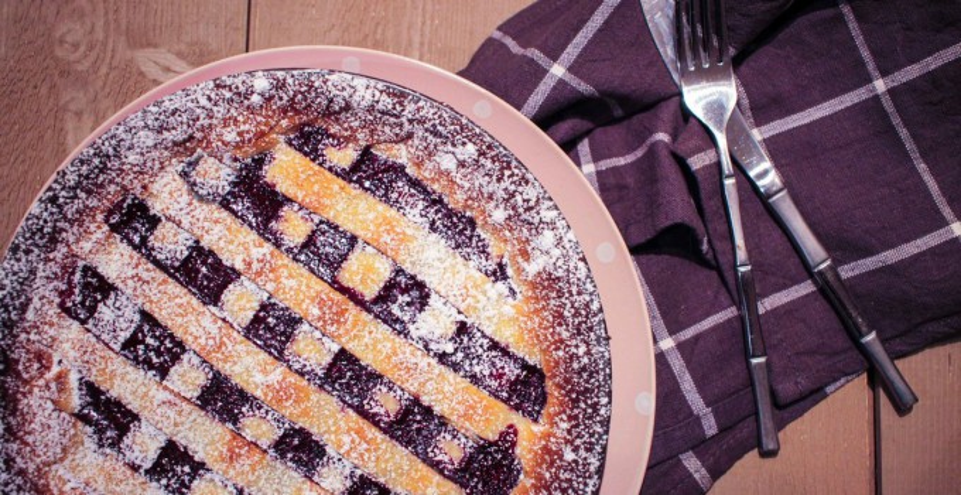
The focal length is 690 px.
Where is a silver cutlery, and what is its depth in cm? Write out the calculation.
Position in the image: (816, 259)
Opposite edges: (731, 118), (909, 412)
Apparent size = √((909 − 731)² + (412 − 118)²) = 344 px
True size ≈ 14.5 cm
Depth = focal length × true size ÷ apparent size = 690 × 14.5 ÷ 344 = 29.1 cm
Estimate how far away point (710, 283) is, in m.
0.30
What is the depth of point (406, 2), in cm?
31.3
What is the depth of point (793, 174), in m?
0.30
